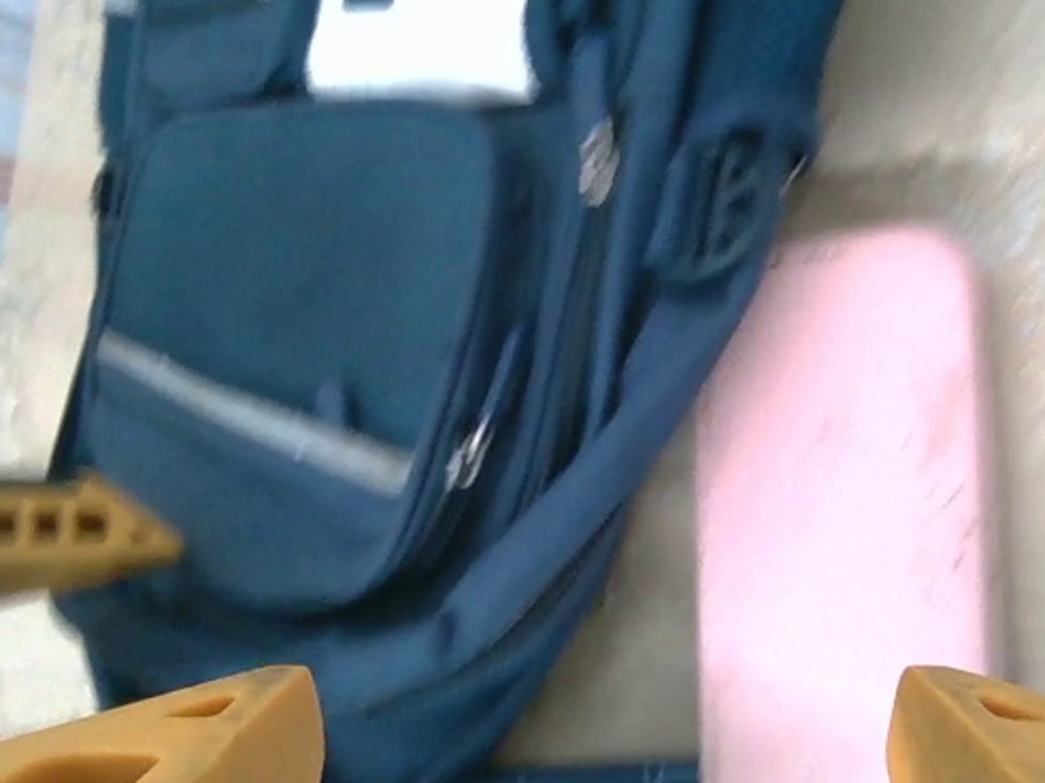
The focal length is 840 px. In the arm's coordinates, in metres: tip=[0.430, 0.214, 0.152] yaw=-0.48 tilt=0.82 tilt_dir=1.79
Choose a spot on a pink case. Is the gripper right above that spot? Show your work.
Pink case: at (850, 515)
Spot straight below the gripper: (895, 609)
Error right in the picture ≈ -0.008 m
Error up in the picture ≈ 0.020 m
Picture right, in the arm's axes = (cos(yaw), sin(yaw)) = (cos(-0.48), sin(-0.48)) = (0.887, -0.462)
Picture up, in the arm's axes = (-sin(yaw), cos(yaw)) = (0.462, 0.887)
Move = error right * picture right + error up * picture up = -0.008 * (0.887, -0.462) + 0.020 * (0.462, 0.887) = (0.002, 0.021) m
Target = tip + move = (0.430, 0.214) + (0.002, 0.021) = (0.432, 0.235) m
Length of the move = sqrt(0.002^2 + 0.021^2) = 0.021 m
Lined up (within 0.02 m)? 0.021 >= 0.02, so no
